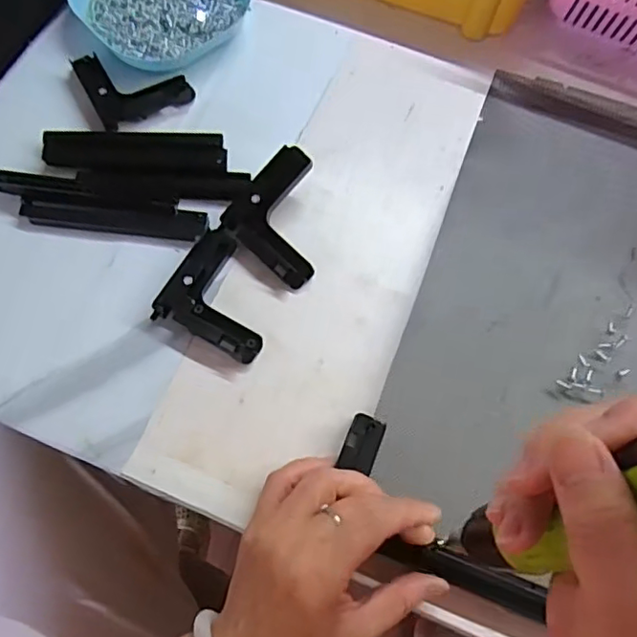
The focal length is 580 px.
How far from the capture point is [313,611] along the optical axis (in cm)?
26.9

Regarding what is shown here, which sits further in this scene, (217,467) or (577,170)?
(577,170)

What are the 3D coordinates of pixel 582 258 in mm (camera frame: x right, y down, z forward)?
(194, -44, 433)

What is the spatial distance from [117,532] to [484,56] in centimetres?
50.5

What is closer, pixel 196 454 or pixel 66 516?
pixel 196 454

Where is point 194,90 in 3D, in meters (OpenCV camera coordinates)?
(-0.097, -0.178, 0.453)

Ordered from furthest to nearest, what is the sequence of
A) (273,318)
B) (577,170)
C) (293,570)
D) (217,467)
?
(577,170) → (273,318) → (217,467) → (293,570)

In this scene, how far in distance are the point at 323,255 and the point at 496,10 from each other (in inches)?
10.12

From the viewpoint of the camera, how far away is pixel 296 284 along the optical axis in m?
0.399

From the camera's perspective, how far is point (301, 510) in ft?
1.031

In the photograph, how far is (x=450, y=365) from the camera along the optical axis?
38.8 cm

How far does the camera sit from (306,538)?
29.2cm

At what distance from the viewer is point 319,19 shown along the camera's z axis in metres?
0.492

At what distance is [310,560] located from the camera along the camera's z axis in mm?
280

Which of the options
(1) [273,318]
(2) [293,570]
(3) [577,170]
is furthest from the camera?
(3) [577,170]

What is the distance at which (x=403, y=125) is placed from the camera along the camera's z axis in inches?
18.32

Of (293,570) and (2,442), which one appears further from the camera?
(2,442)

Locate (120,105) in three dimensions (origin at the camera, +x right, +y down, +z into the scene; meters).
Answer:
(-0.150, -0.162, 0.439)

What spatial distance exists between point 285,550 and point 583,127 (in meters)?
0.401

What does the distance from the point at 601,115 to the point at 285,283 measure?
301 millimetres

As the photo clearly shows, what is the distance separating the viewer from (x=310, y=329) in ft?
1.283

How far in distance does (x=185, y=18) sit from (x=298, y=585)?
435 millimetres

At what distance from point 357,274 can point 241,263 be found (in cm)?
8.1
